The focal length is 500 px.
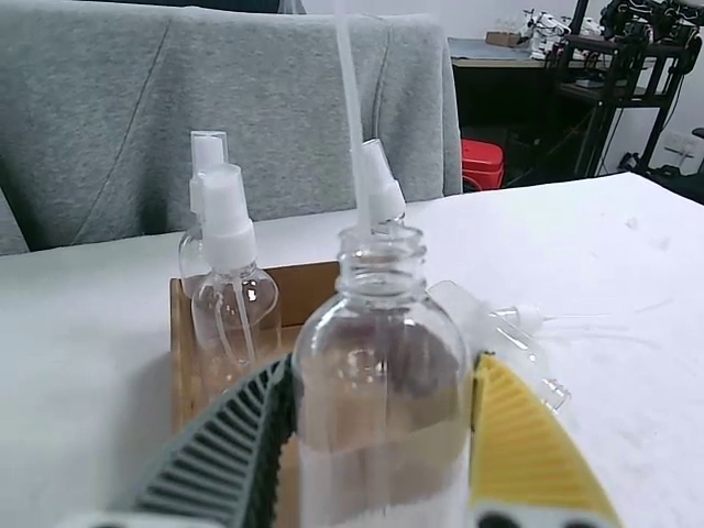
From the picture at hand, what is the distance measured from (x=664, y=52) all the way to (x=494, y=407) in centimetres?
202.1

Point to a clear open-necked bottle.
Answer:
[380,364]

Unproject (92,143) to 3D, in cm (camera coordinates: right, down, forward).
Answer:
(-24.5, -11.5, 46.8)

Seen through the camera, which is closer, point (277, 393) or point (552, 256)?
point (277, 393)

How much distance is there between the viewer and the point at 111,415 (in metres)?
0.320

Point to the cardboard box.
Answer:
[182, 331]

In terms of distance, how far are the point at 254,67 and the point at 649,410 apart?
16.86 inches

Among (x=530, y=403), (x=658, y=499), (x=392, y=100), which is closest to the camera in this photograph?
(x=530, y=403)

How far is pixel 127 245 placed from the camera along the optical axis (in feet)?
1.684

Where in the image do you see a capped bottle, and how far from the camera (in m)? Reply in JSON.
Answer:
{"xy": [501, 336], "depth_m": 0.394}

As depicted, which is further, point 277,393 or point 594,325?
point 594,325

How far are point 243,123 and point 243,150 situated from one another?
29mm

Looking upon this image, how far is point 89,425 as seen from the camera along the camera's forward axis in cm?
31.2

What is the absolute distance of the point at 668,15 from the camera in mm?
1692

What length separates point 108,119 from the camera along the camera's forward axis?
45.3 cm

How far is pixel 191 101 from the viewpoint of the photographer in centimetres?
46.2

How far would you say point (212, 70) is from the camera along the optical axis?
453 millimetres

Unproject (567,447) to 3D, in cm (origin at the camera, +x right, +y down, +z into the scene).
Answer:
(3.7, 3.2, 8.7)

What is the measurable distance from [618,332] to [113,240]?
0.504 m

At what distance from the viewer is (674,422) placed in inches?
12.68
